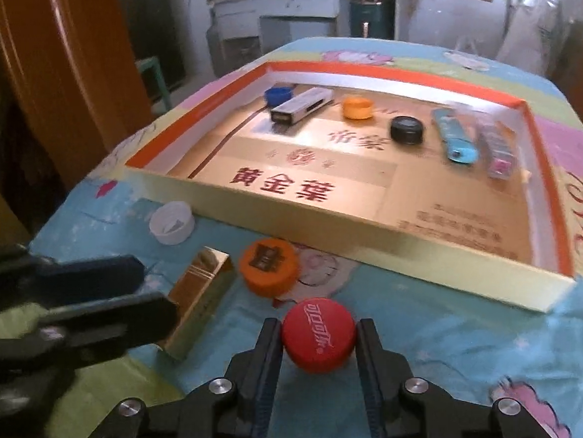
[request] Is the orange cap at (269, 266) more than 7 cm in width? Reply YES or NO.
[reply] NO
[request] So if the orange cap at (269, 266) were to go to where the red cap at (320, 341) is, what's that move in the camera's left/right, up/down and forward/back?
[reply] 2.6 cm right, 2.6 cm down and 4.0 cm back
